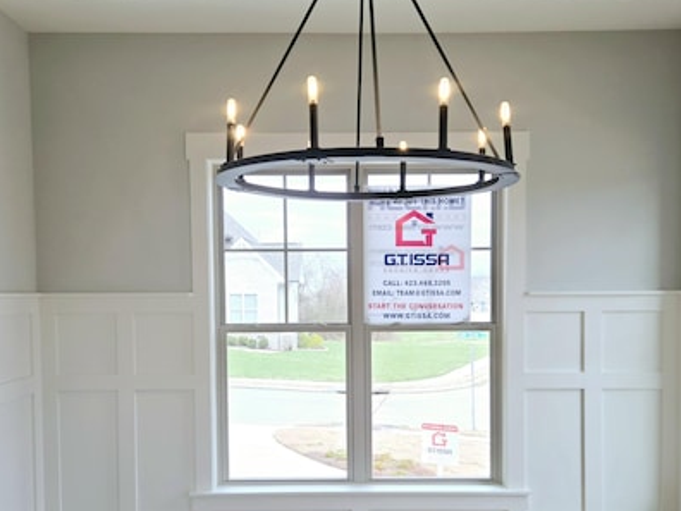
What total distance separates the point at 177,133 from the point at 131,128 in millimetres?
262

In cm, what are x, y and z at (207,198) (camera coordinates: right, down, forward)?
(-75, -31, 344)

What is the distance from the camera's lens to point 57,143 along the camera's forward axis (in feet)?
11.5

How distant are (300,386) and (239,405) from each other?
1.24ft

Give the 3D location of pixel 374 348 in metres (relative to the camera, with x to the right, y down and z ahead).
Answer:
(0.20, 0.56, 3.46)

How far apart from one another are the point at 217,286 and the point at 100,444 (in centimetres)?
112

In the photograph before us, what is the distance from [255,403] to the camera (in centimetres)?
350

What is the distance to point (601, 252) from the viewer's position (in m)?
3.29

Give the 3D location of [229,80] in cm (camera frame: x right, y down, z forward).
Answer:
(-62, -98, 345)

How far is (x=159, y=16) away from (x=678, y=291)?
3219mm

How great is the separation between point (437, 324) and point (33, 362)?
2.29m

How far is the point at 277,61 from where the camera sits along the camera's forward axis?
11.1 ft

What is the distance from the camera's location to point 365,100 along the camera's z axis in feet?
11.2

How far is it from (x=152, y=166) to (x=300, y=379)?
4.88 ft

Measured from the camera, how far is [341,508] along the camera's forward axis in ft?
10.9

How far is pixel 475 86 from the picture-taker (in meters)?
3.37

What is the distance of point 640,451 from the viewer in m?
3.22

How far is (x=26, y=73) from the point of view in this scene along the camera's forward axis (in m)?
3.49
